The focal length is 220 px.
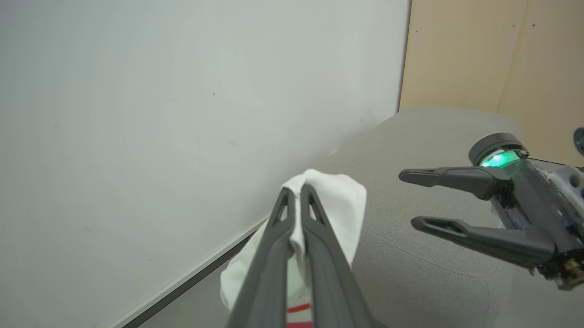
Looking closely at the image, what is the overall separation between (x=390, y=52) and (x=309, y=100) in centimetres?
70.5

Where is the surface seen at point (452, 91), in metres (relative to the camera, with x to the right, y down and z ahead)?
(0.896, -0.459, 1.222)

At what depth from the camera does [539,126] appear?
1041mm

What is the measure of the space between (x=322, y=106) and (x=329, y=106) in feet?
0.153

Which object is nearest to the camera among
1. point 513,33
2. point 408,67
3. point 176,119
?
point 176,119

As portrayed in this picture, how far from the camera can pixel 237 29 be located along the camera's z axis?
0.625m

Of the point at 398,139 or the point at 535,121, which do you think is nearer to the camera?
the point at 398,139

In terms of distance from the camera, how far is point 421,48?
1284 millimetres

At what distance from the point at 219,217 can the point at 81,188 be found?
382 millimetres

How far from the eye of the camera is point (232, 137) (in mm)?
715

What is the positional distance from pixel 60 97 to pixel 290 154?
68.3 cm

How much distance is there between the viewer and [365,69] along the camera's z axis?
3.658 ft

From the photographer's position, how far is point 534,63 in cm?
96.2

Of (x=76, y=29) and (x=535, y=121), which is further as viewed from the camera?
(x=535, y=121)

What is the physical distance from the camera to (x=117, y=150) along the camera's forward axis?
514 mm

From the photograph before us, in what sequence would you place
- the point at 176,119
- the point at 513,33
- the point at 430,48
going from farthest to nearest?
the point at 430,48
the point at 513,33
the point at 176,119

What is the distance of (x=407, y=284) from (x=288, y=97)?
68.7 cm

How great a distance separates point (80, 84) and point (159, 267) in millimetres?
527

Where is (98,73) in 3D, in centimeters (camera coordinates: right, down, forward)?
(-41.1, -21.3, 45.0)

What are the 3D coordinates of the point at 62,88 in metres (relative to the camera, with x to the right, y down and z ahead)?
(-0.460, -0.171, 0.418)

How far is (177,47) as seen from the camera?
53.7cm

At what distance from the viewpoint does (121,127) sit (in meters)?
0.507

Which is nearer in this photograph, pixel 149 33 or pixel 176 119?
pixel 149 33
